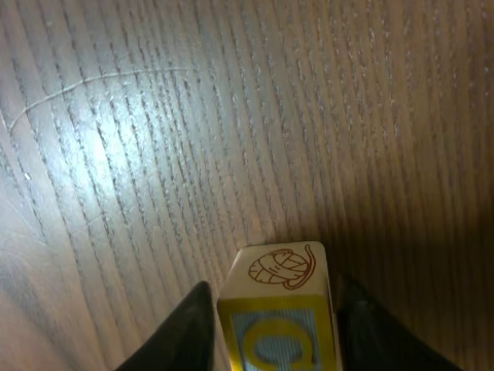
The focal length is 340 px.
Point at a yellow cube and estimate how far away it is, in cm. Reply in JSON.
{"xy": [274, 300], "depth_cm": 8.2}
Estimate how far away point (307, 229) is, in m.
0.113
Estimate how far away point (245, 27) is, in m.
0.098
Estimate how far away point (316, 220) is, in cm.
11.2
